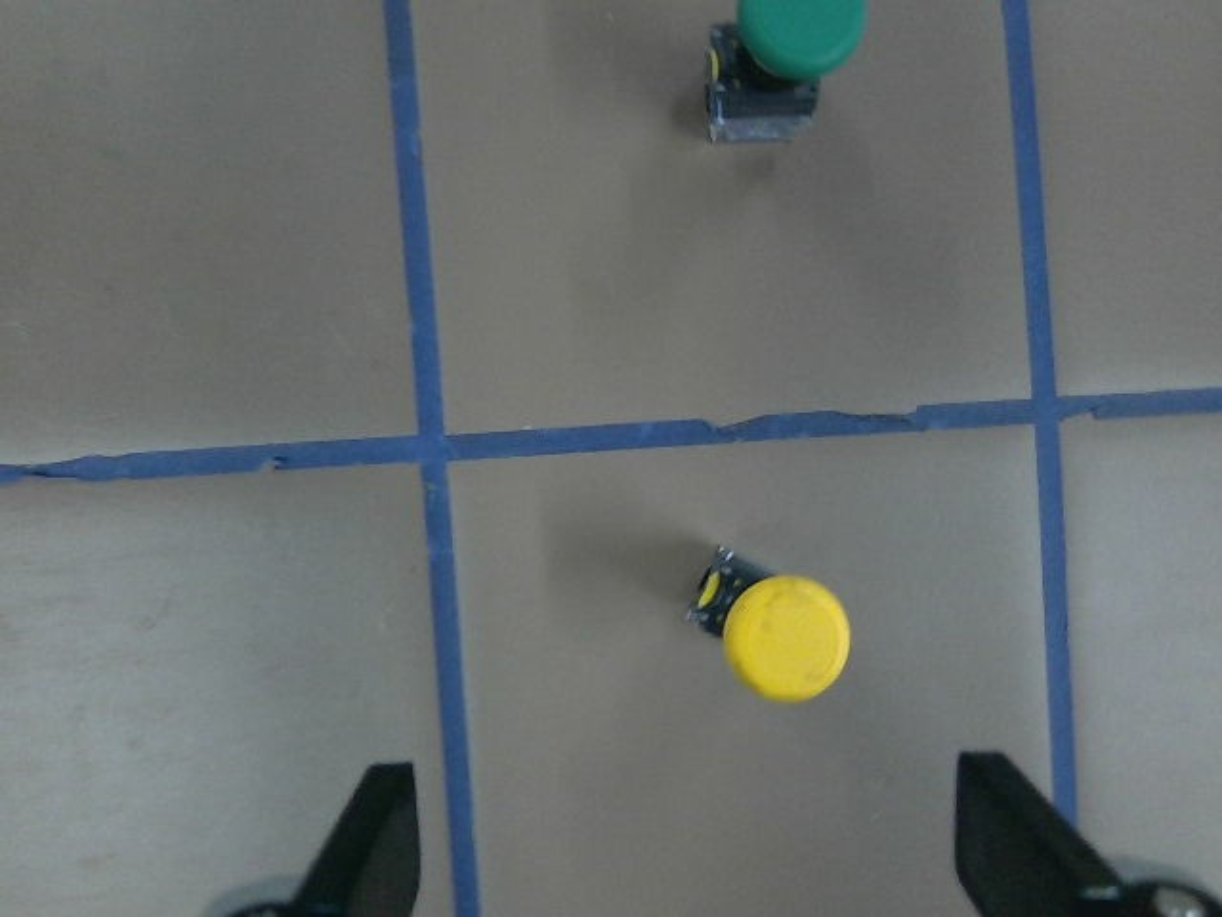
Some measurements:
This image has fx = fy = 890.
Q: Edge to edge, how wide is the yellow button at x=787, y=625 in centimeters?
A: 3.7 centimetres.
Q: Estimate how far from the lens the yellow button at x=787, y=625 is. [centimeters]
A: 26.7 centimetres.
